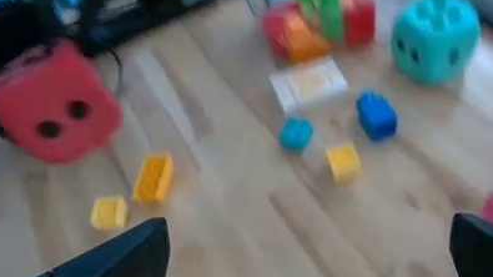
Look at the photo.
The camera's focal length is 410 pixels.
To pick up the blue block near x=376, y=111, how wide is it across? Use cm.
4.0
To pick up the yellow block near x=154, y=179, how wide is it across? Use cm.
4.1
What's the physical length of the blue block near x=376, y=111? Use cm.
6.3
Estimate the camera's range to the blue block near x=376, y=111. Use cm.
47.8
